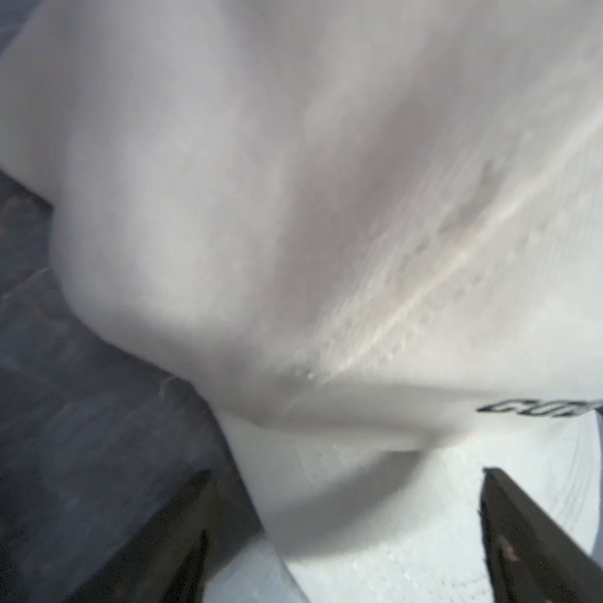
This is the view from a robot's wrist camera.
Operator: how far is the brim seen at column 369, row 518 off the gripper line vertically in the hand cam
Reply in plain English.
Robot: Move 0.016 metres down.
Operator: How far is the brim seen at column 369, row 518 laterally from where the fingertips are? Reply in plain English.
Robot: For the brim seen at column 369, row 518: 0.008 metres to the right.
